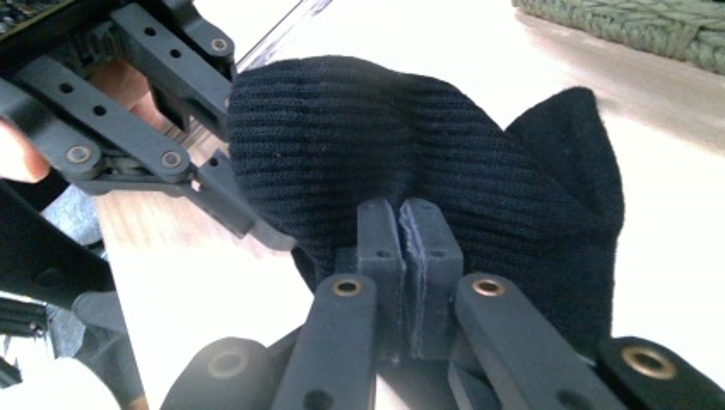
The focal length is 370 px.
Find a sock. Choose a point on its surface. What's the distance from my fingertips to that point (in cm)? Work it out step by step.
Where the fingertips would meet: at (391, 225), depth ≈ 11.2 cm
Sock: at (353, 132), depth ≈ 8.6 cm
Ahead = object depth - fingertip depth = 8.6 - 11.2 = -2.6 cm
Right of the fingertips ≈ -1.1 cm
Down from the fingertips ≈ -2.3 cm
Distance = √(ahead² + right² + down²) = √((-2.6)² + (-1.1)² + (-2.3)²) = 3.6 cm
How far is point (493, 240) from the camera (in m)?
0.09
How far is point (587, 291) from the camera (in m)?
0.08
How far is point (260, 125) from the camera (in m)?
0.08
